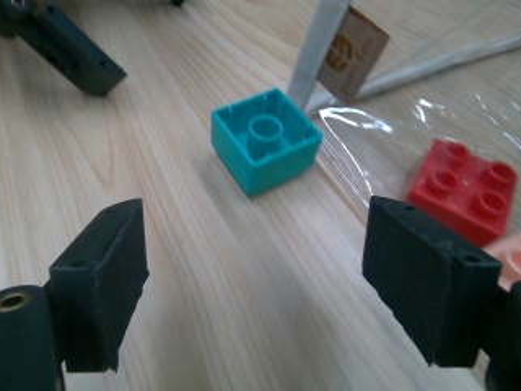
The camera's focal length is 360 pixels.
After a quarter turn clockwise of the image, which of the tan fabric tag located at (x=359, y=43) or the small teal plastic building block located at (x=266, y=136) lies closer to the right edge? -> The tan fabric tag
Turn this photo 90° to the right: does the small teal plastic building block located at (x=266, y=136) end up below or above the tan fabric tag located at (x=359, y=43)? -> Above
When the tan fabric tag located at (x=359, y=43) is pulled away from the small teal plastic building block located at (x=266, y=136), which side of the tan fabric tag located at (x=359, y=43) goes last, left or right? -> Left
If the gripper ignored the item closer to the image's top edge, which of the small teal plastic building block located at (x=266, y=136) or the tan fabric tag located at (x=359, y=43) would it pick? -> The small teal plastic building block
